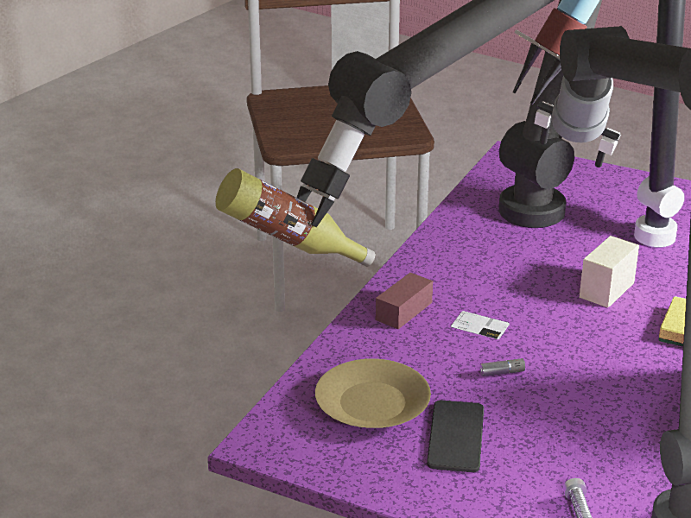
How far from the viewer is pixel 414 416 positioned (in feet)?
6.400

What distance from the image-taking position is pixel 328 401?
1997 millimetres

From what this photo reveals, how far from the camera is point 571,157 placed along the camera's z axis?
2.456 metres

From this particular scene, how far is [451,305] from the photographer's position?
225.6 cm

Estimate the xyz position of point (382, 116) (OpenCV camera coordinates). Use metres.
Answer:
(0.061, -0.239, 2.176)

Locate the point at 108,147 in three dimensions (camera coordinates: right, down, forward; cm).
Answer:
(-78.4, -37.0, 431.3)

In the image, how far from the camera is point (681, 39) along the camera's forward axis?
2219mm

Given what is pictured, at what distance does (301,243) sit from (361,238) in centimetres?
161.0

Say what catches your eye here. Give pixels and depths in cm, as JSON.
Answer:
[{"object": "block", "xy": [608, 271], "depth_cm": 221.5}, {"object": "plate", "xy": [372, 393], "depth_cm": 203.1}]

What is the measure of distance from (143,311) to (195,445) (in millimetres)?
595

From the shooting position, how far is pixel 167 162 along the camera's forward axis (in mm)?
4215

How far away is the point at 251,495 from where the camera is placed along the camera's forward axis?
2.832 m

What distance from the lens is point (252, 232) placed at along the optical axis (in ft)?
12.539

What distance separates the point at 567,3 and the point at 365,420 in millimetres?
731

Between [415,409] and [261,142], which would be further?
[261,142]

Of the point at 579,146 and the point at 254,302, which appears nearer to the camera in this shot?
the point at 254,302

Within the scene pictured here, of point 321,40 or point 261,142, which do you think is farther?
point 321,40

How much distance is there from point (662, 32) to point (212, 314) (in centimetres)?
161.0
